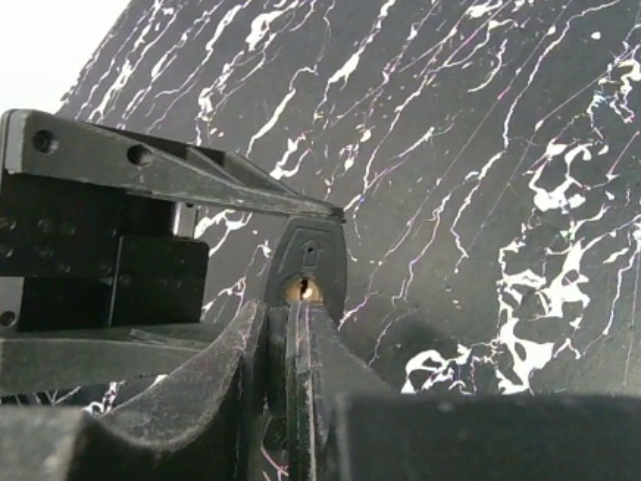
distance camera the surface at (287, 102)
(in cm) 44.7 centimeters
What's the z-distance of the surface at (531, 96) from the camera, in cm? 33.2 centimeters
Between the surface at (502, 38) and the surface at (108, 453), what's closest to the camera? The surface at (108, 453)
